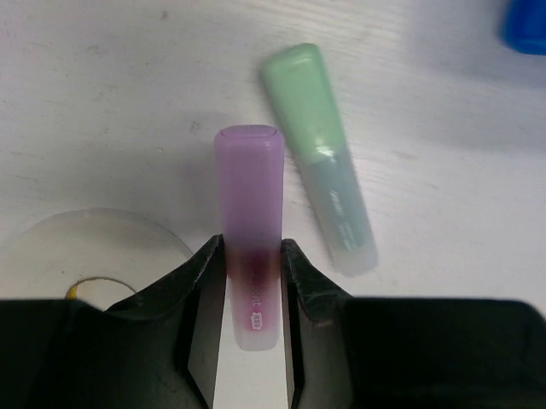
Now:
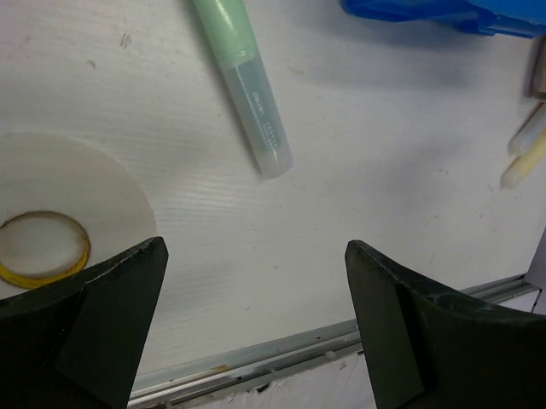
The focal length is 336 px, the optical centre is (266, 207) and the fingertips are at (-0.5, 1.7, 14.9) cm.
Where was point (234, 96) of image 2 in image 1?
[308, 192]
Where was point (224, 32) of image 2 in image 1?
[300, 127]
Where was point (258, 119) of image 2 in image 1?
[335, 218]
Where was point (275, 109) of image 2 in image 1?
[359, 205]
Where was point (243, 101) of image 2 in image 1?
[319, 198]
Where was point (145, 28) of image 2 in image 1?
[216, 115]
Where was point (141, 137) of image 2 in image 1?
[205, 220]
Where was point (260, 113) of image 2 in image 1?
[337, 212]
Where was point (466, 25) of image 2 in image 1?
out of view
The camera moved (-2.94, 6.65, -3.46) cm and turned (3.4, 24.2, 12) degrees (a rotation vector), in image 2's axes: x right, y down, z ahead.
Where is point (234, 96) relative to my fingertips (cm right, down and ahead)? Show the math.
Match in image 1: (308, 192)
Lens distortion: small
With the camera's turn undone = (308, 192) rotated by (-3.4, -24.2, -12) degrees = (162, 219)
Disparity in y = 219 - 96 = 123 px
Pixels from centre = 219 - 207 = 12 px
Depth = (focal length × move down - pixels from centre × move ahead) / disparity = (336 × 6.65 - 12 × (-3.46)) / 123 = (2234.4 - (-41.52)) / 123 = 2275.92 / 123 = 18.5 cm
Right of the camera = (x - centre x) × depth / focal length = (234 - 266) × 18.5 / 336 = -1.8 cm
Down from the camera = (y - centre y) × depth / focal length = (96 - 207) × 18.5 / 336 = -6.1 cm
From the fingertips = (right, down, depth) - fingertips = (-1.8, -6.1, 18.5) - (-0.5, 1.7, 14.9) = (-1.3, -7.8, 3.6) cm
Is that point where the fingertips would close? no
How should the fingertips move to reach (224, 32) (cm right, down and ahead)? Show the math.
Match in image 1: (300, 127)
Lens distortion: small
With the camera's turn undone = (300, 127) rotated by (-3.4, -24.2, -12) degrees = (139, 154)
Disparity in y = 154 - 32 = 122 px
Pixels from centre = 154 - 207 = -53 px
Depth = (focal length × move down - pixels from centre × move ahead) / disparity = (336 × 6.65 - (-53) × (-3.46)) / 122 = (2234.4 - 183.38) / 122 = 2051.02 / 122 = 16.8 cm
Right of the camera = (x - centre x) × depth / focal length = (224 - 266) × 16.8 / 336 = -2.1 cm
Down from the camera = (y - centre y) × depth / focal length = (32 - 207) × 16.8 / 336 = -8.8 cm
From the fingertips = (right, down, depth) - fingertips = (-2.1, -8.8, 16.8) - (-0.5, 1.7, 14.9) = (-1.6, -10.5, 1.9) cm
Is that point where the fingertips would close? no
